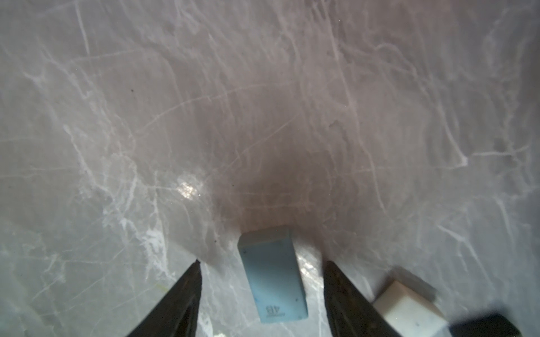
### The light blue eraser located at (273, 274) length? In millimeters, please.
46mm

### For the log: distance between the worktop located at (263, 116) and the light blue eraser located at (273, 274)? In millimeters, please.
69mm

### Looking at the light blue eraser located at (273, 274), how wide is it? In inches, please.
1.0in

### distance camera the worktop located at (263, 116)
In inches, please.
3.3in

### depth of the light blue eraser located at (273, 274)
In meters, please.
0.089m

